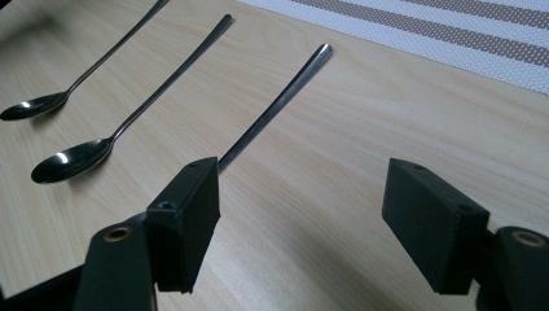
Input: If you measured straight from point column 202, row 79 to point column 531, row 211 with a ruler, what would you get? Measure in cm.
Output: 19.6
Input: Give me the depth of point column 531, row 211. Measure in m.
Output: 0.109
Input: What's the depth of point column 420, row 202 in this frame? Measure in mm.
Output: 78
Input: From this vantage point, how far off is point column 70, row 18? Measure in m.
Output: 0.332
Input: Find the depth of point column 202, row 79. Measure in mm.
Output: 206
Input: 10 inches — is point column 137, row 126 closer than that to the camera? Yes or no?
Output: Yes
